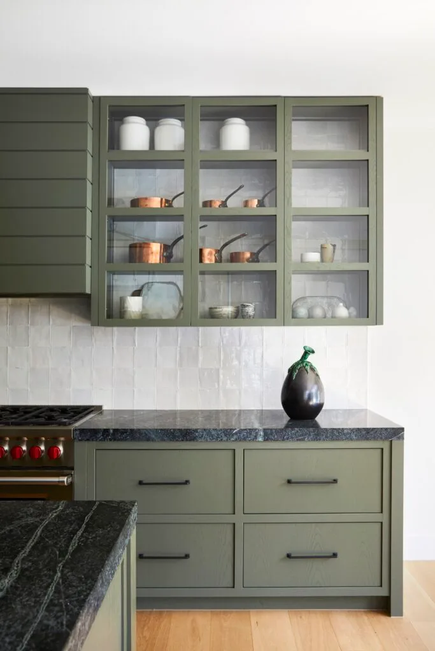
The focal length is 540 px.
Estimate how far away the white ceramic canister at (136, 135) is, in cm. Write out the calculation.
Opposite edges: (134, 116), (134, 150)
Real span ≈ 18.0 cm
Apparent span = 150 - 116 = 34 px
Distance from the camera = focal length · real span / apparent span = 540 · 18.0 / 34 = 285.9 cm
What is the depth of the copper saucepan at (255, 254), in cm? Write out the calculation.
Opposite edges: (229, 257), (275, 242)
Real span ≈ 24.7 cm
Apparent span = √((275 - 229)² + (257 - 242)²) = 48 px
Distance from the camera = focal length · real span / apparent span = 540 · 24.7 / 48 = 277.9 cm
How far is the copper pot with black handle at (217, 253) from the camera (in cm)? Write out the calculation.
Opposite edges: (199, 251), (247, 235)
Real span ≈ 26.4 cm
Apparent span = √((247 - 199)² + (251 - 235)²) = 51 px
Distance from the camera = focal length · real span / apparent span = 540 · 26.4 / 51 = 279.5 cm
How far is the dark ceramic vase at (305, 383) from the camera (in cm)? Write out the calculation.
Opposite edges: (305, 346), (305, 420)
Real span ≈ 36.7 cm
Apparent span = 420 - 346 = 74 px
Distance from the camera = focal length · real span / apparent span = 540 · 36.7 / 74 = 267.8 cm
